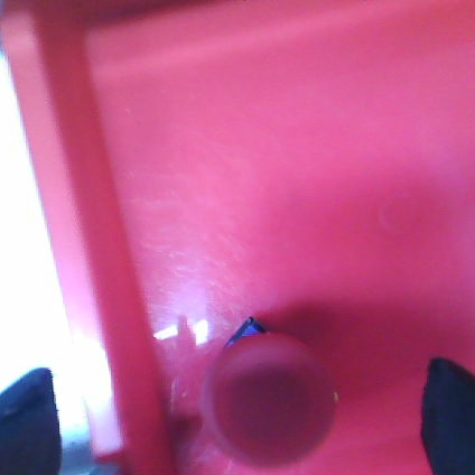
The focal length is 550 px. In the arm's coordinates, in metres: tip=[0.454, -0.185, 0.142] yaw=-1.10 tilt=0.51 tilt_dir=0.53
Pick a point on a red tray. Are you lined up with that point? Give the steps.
Red tray: at (362, 176)
Going straight down, the gripper lands at: (256, 391)
Error right in the image: about 0.045 m
Error up in the image: about 0.080 m
Image right, in the arm's axes = (cos(yaw), sin(yaw)) = (cos(-1.10), sin(-1.10)) = (0.454, -0.891)
Image up, in the arm's axes = (-sin(yaw), cos(yaw)) = (0.891, 0.454)
Move = error right * image right + error up * image up = 0.045 * (0.454, -0.891) + 0.080 * (0.891, 0.454) = (0.092, -0.004) m
New position = tip + move = (0.454, -0.185) + (0.092, -0.004) = (0.546, -0.189) m
Length of the move = sqrt(0.092^2 + (-0.004)^2) = 0.092 m
Lined up (within 0.02 m)? 0.092 >= 0.02, so no
